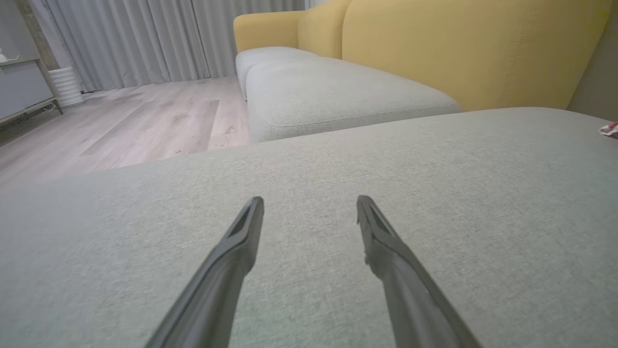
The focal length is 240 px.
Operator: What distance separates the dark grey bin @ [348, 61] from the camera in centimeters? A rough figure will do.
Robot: I can't tell, because I don't see any dark grey bin.
Operator: How far away from the viewer does pixel [226, 262] sit in centimeters? A rough figure will do.
Robot: Around 7 cm
Operator: How far into the scene is pixel [65, 224], counting from the camera in centimeters? A rough figure will do.
Robot: Around 21 cm
Operator: Is a white ribbed bin in the frame?
Robot: Yes
